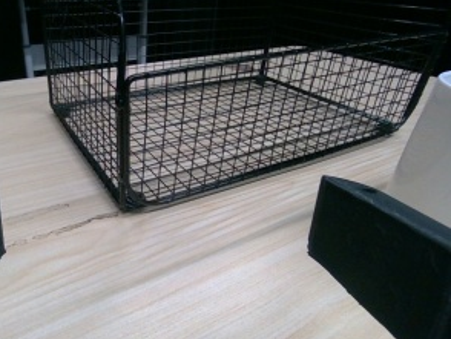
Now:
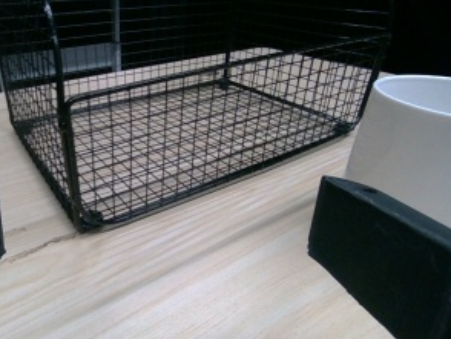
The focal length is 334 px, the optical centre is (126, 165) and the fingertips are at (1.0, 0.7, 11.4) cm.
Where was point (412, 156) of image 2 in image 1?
out of view
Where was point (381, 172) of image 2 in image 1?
[434, 175]
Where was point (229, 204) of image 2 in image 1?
[270, 194]
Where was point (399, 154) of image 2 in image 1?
out of view
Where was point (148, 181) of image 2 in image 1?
[190, 167]
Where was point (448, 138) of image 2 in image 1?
out of view
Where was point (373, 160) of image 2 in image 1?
[427, 161]
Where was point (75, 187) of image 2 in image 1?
[126, 166]
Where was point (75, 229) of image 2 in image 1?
[118, 208]
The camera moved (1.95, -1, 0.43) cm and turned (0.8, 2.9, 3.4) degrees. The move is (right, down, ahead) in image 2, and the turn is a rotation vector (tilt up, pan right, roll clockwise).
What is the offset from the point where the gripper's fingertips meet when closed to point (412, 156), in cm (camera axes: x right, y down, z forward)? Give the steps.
In image 1: out of view, so can't triangulate
Estimated depth ≈ 15.9 cm
Right of the camera ≈ 13.8 cm
Down from the camera ≈ -0.5 cm
From the fingertips = (right, down, depth) − fingertips = (13.8, -0.5, 15.9) − (1.0, 0.7, 11.4) = (12.8, -1.2, 4.5) cm
Would the fingertips close on that exact spot? no
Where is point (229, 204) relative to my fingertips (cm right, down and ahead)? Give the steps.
In image 1: (270, 194)
Lens distortion: small
Corrected for the turn = (270, 194) rotated by (-0.8, -2.9, -3.4) degrees = (252, 190)
Parallax in x = 252 − 229 = 23 px
Pixels from centre = 252 − 126 = 126 px
Depth = (focal length × move right − pixels from centre × move ahead) / parallax = (334 × 1.95 − 126 × 0.43) / 23 = (651.3 − 54.18) / 23 = 597.12 / 23 = 26.0 cm
Right of the camera = (x − centre x) × depth / focal length = (229 − 126) × 26.0 / 334 = 8.0 cm
Down from the camera = (y − centre y) × depth / focal length = (204 − 165) × 26.0 / 334 = 3.0 cm
From the fingertips = (right, down, depth) − fingertips = (8.0, 3.0, 26.0) − (1.0, 0.7, 11.4) = (7.0, 2.3, 14.6) cm
Would the fingertips close on that exact spot? no
